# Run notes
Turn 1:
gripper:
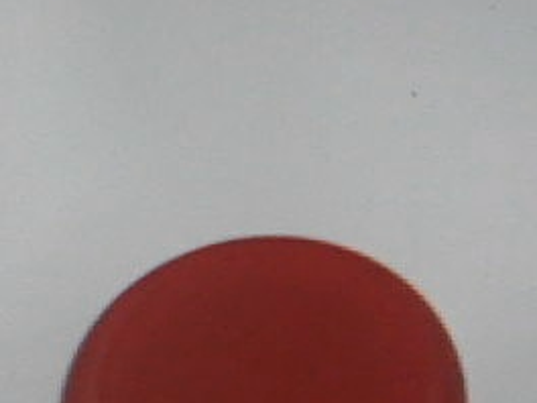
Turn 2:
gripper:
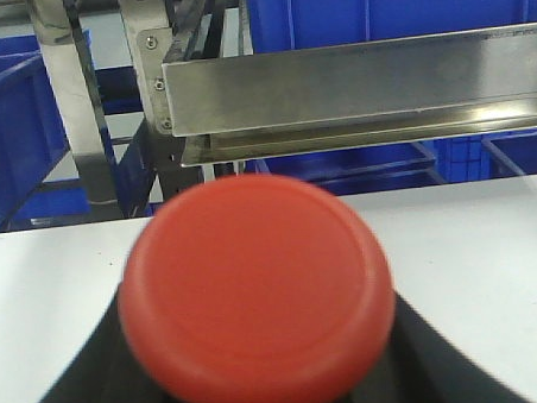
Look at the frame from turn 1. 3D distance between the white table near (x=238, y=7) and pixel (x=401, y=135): 0.07 metres
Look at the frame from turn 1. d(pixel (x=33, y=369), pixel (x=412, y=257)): 0.07 metres
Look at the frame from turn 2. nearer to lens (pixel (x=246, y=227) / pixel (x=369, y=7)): pixel (x=246, y=227)
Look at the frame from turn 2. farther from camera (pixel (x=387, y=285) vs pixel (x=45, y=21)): pixel (x=45, y=21)
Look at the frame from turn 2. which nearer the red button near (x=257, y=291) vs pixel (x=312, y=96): the red button near (x=257, y=291)
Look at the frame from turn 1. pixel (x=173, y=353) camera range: 0.10 metres
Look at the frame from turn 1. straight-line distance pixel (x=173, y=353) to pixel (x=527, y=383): 0.10 metres
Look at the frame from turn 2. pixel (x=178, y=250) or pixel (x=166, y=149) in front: pixel (x=178, y=250)
